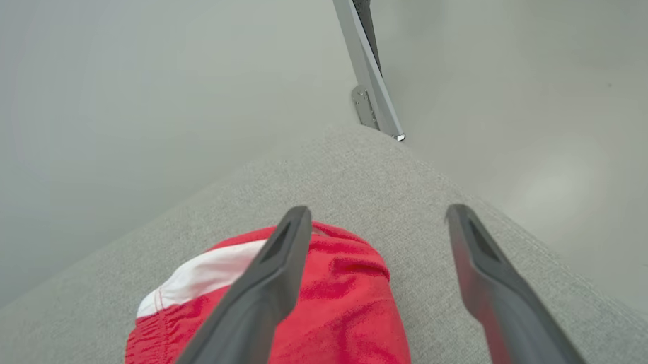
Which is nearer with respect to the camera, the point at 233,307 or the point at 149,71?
the point at 233,307

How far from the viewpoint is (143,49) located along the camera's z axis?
53.5 centimetres

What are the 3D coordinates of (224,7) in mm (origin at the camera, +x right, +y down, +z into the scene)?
(-146, -260, 541)

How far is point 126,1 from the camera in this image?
49.5cm

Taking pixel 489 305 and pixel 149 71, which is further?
pixel 149 71

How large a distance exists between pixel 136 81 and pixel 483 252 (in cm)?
59.5

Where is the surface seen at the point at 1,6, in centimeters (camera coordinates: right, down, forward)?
(-38.8, -21.1, 44.9)

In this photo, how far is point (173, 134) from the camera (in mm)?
625

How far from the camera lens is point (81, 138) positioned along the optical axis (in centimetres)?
57.1

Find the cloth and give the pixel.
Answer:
[346,350]

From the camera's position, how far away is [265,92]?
2.121 feet

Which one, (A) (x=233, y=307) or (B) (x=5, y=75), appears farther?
(B) (x=5, y=75)

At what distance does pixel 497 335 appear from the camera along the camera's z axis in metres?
0.068

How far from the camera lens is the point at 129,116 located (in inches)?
22.91

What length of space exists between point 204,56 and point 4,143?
30.4cm

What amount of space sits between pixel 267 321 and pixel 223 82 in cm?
58.5

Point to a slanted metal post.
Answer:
(367, 69)

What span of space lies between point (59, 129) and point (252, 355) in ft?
2.039

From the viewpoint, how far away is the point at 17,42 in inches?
18.74
